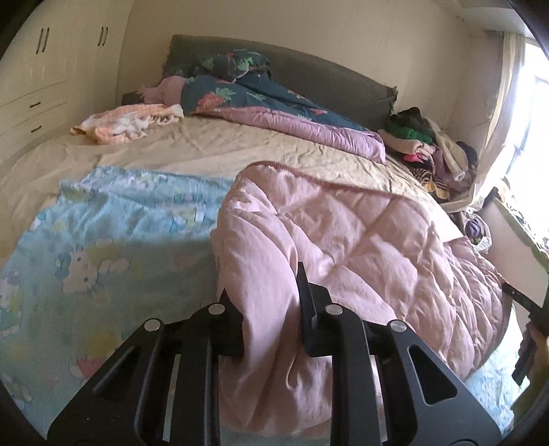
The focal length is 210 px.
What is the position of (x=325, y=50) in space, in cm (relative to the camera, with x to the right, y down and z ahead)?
(48.4, -159.2, 149.9)

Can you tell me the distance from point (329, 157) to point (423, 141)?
114.2 centimetres

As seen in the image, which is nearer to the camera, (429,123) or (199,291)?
(199,291)

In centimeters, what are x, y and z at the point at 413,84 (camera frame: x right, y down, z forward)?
(153.3, -147.6, 158.8)

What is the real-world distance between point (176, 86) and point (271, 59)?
89.9 cm

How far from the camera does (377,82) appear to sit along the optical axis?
5.221 feet

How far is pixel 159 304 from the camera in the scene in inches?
8.13

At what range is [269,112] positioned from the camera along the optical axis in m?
0.97

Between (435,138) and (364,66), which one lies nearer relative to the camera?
(435,138)

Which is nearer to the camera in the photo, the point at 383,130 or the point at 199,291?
the point at 199,291

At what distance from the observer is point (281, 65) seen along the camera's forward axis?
1445mm

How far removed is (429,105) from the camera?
1.70 m

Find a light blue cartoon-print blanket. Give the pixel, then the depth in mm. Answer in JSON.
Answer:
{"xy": [113, 226], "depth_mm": 270}

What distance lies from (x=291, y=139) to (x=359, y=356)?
1.01 m

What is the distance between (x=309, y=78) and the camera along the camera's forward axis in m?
1.50

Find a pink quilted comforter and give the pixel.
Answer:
(360,247)

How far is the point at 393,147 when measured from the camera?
4.987ft

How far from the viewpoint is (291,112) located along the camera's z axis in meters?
1.02

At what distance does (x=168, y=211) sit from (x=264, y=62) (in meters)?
1.18
